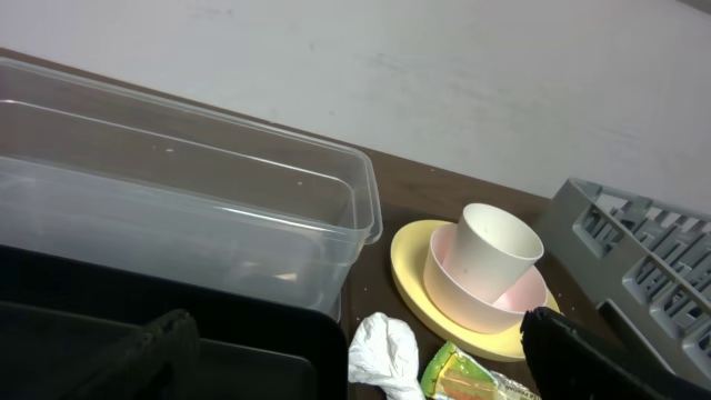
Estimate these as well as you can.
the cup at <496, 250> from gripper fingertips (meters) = 0.23
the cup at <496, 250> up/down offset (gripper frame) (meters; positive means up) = -0.09
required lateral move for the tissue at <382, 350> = right
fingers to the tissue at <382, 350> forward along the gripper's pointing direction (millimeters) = 110
